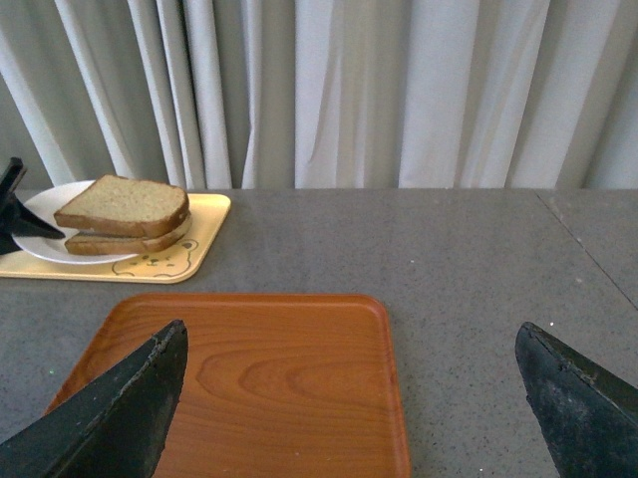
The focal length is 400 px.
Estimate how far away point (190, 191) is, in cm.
70.6
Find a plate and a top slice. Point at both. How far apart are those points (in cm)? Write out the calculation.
Plate: pixel (43, 204), depth ≈ 61.8 cm
Top slice: pixel (121, 206), depth ≈ 52.3 cm
Offset across the image ≈ 17.2 cm
Depth offset = 61.8 − 52.3 = 9.5 cm
Straight-line distance = √(offset across the image² + depth offset²) = √(17.2² + 9.5²) = 19.6 cm
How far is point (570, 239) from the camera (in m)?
0.56
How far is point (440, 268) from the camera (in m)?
0.52
